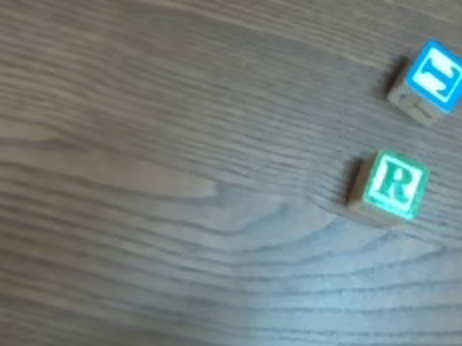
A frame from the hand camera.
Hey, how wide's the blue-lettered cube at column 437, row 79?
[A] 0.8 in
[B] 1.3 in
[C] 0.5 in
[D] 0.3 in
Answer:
[B] 1.3 in
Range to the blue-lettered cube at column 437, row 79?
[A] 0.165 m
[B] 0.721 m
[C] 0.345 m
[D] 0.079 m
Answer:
[C] 0.345 m
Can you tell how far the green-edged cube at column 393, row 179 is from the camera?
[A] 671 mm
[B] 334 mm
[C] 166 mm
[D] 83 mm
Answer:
[B] 334 mm
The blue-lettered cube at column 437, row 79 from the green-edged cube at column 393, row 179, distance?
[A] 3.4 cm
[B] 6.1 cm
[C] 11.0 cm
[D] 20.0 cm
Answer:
[B] 6.1 cm
